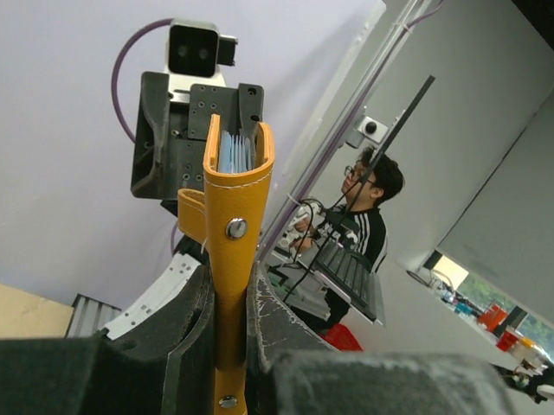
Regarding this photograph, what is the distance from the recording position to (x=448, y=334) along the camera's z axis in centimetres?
253.3

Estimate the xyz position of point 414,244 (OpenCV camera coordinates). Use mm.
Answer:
(1100, 297, 3067)

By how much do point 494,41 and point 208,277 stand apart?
10.252 feet

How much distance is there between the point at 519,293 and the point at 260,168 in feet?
9.978

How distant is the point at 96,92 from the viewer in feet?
2.156

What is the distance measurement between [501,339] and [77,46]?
278.6 cm

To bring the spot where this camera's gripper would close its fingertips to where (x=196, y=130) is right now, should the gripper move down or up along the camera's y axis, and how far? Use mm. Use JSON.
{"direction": "up", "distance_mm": 88}

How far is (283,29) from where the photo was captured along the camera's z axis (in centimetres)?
76.9

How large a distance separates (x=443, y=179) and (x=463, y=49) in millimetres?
912

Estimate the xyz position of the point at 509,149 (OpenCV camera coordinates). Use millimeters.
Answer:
(1813, -456, 3013)

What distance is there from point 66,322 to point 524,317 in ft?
9.063

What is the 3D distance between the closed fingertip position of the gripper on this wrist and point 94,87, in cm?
64.4

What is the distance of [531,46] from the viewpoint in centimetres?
271.6

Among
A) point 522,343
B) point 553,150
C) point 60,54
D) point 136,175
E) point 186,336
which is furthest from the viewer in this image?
point 553,150

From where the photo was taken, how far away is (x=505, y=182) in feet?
9.721

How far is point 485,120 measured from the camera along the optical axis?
9.264 ft

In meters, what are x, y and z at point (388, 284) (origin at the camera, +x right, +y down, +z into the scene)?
(0.895, 0.621, 3.065)

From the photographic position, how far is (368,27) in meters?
0.841

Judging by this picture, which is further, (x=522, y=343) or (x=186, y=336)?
(x=522, y=343)

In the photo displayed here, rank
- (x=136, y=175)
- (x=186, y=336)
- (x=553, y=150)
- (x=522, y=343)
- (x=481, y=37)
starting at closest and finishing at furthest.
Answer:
(x=186, y=336) < (x=136, y=175) < (x=522, y=343) < (x=481, y=37) < (x=553, y=150)

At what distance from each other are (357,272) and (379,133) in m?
0.299

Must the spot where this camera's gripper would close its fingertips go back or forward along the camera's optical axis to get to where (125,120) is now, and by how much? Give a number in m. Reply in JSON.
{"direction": "forward", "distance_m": 0.539}

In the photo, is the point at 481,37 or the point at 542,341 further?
the point at 481,37

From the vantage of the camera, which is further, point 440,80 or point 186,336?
point 440,80

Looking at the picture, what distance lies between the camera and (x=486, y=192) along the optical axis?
304.6cm

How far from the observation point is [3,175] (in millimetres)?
652

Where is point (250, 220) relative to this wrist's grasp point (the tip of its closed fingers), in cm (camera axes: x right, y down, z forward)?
(1.0, -2.3, -4.3)
